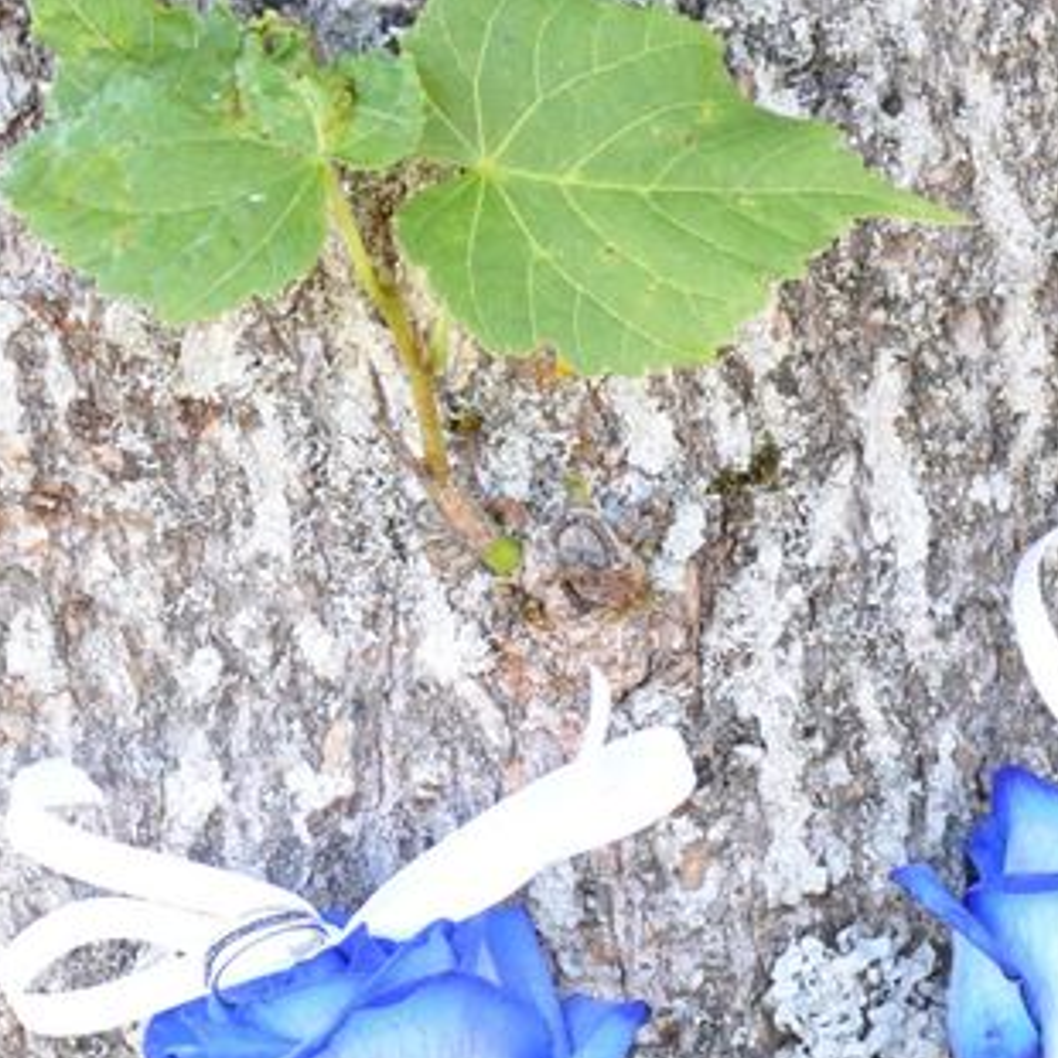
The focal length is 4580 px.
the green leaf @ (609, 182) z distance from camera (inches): 20
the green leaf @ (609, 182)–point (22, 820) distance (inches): 4
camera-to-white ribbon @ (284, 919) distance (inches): 20
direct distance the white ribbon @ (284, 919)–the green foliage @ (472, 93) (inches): 4
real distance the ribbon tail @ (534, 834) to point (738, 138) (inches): 3
